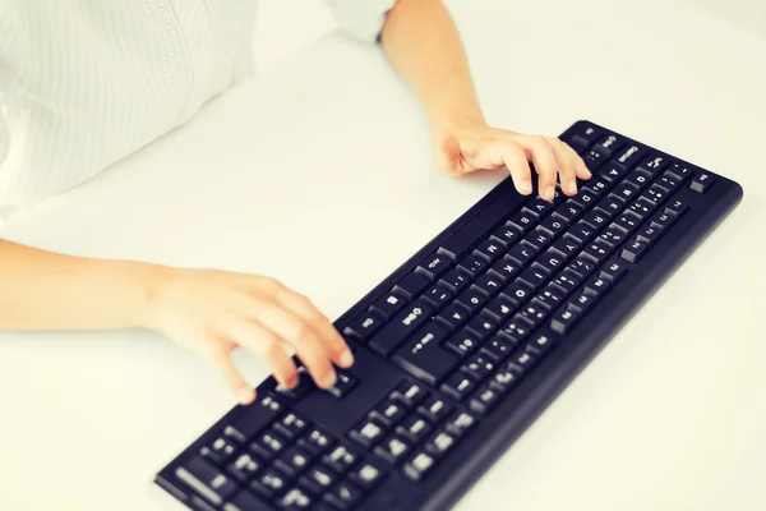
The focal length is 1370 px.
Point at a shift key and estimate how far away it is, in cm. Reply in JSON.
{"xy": [401, 327], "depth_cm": 99.2}
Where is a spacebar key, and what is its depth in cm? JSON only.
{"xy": [478, 228], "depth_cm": 107.4}
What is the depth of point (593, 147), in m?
1.159
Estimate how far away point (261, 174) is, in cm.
117.2
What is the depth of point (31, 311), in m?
1.023
